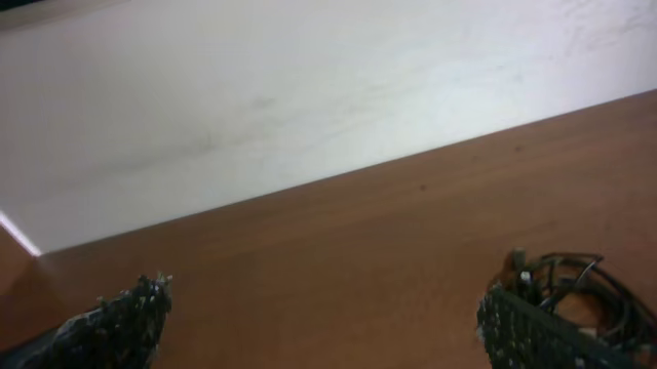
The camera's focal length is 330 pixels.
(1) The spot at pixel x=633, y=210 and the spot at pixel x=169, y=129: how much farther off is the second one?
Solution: About 0.151 metres.
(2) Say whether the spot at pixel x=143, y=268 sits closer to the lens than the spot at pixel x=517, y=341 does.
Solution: Nope.
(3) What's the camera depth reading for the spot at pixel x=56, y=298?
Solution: About 0.523 metres.
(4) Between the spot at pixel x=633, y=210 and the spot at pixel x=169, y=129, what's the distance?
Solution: About 0.676 metres.
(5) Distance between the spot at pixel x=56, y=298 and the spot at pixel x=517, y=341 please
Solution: About 0.666 metres.
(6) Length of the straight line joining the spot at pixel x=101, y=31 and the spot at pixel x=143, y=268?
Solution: About 0.363 metres.
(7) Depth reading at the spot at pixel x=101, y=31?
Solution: About 0.475 metres.
